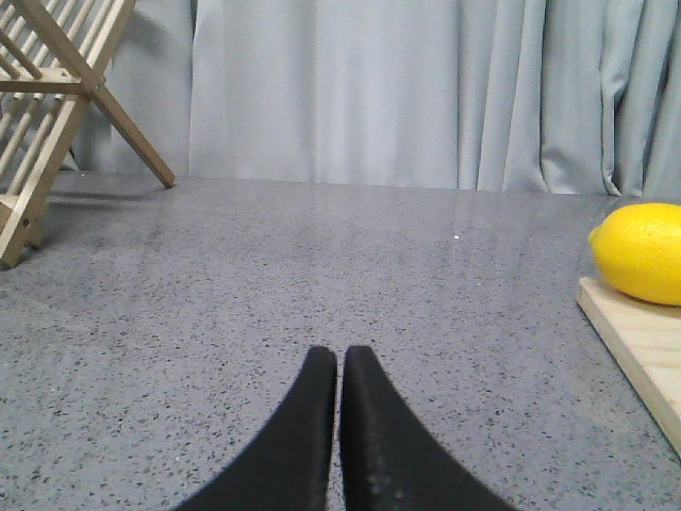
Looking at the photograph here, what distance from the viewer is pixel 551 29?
2.090 feet

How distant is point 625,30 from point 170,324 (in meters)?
0.583

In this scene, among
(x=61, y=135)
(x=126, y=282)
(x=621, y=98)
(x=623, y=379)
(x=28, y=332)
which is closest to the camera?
(x=623, y=379)

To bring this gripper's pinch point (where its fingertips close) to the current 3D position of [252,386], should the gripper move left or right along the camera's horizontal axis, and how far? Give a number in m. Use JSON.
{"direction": "left", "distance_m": 0.047}

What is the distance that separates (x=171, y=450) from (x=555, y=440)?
0.179 meters

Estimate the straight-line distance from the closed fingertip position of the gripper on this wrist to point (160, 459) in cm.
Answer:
15.8

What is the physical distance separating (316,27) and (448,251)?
37.8 cm

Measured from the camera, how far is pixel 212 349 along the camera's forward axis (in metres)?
0.320

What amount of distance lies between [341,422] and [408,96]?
2.021ft

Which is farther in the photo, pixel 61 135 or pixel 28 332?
pixel 61 135

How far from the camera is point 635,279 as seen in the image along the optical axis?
33.0 centimetres

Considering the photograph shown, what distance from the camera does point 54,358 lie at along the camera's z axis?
30.9 cm

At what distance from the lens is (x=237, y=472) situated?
0.067 meters

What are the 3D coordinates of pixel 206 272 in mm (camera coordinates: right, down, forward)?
(-110, 31, 431)

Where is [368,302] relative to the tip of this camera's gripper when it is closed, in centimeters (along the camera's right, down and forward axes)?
(2.1, 1.7, 26.6)

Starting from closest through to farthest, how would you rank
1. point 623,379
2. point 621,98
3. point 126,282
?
point 623,379, point 126,282, point 621,98

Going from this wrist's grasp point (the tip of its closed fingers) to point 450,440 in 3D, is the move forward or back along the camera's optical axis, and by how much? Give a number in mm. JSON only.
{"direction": "forward", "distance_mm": 132}

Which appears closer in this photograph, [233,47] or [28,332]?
[28,332]

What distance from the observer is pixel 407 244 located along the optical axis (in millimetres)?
501

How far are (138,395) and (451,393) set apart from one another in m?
0.166

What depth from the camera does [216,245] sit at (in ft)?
1.604

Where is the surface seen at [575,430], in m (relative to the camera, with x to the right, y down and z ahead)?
(0.114, 0.095, 0.257)

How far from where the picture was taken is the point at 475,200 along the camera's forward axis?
25.62 inches

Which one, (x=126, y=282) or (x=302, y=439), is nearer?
(x=302, y=439)

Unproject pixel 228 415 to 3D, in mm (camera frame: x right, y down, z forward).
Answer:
(-56, 90, 263)

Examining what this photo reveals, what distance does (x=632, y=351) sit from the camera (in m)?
0.292

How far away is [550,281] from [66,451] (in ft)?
1.151
